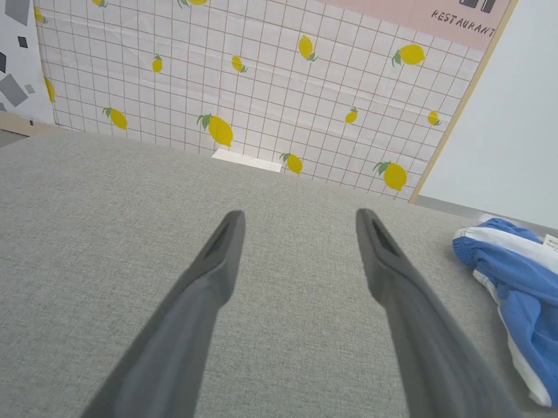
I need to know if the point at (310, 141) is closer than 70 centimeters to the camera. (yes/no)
No
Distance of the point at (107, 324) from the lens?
19.0 centimeters
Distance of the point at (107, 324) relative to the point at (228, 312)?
7.9 centimeters
